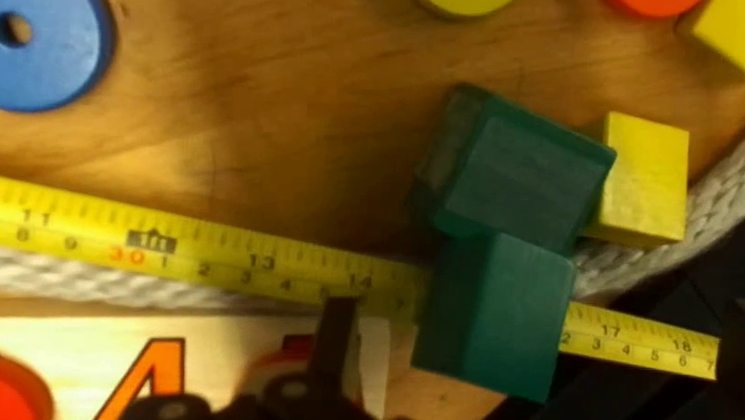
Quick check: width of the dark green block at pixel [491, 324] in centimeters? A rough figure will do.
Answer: 3 centimetres
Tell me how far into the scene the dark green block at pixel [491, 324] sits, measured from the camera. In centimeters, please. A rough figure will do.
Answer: 16 centimetres
